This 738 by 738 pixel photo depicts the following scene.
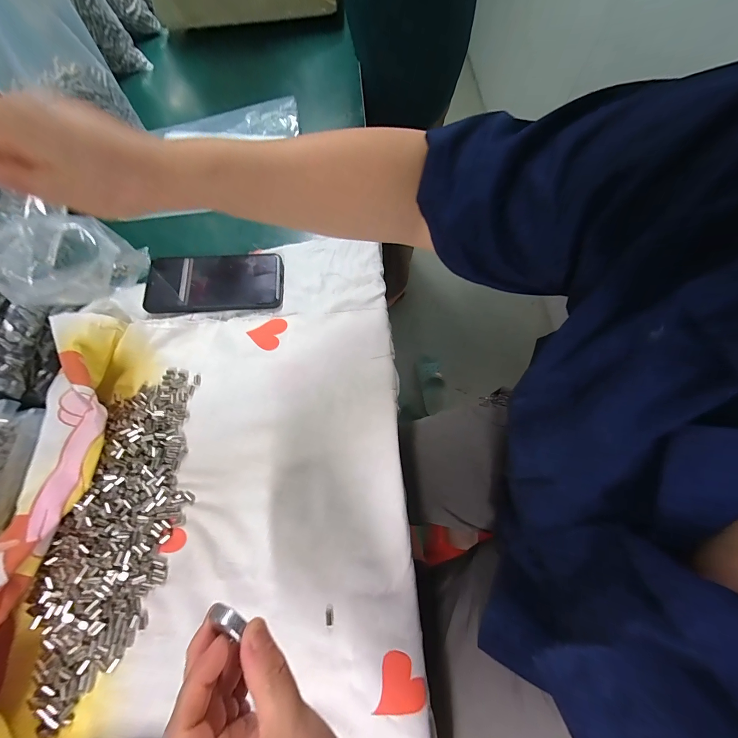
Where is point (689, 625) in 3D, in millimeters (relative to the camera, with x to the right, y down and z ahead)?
(140, 112, 140)

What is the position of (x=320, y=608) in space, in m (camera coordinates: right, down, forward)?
(-0.043, 0.214, 0.287)

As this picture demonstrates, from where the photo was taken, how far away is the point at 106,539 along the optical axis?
0.302 meters

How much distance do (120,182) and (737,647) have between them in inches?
15.19

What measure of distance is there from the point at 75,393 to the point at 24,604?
7.66 inches

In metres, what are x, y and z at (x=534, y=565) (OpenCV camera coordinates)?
(0.141, 0.168, 0.273)

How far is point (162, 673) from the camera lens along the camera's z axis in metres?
0.274

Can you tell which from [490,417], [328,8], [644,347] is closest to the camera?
[644,347]

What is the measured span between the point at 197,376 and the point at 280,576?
22.9cm

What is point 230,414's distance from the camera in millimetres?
355

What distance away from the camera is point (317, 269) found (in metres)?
0.415

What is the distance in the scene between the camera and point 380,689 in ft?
0.876

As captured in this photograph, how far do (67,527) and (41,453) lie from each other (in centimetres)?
7.6

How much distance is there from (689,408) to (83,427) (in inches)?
18.19

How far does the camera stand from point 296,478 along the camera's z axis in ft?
1.061

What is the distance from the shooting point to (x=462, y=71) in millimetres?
568

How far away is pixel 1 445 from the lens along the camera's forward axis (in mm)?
309

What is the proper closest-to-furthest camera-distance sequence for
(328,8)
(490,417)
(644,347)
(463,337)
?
(644,347)
(490,417)
(328,8)
(463,337)

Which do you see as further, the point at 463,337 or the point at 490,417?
the point at 463,337

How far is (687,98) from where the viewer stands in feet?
0.490

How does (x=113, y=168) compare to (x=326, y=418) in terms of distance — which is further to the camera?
(x=326, y=418)

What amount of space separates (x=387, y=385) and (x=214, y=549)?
0.236 meters

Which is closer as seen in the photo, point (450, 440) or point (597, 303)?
point (597, 303)
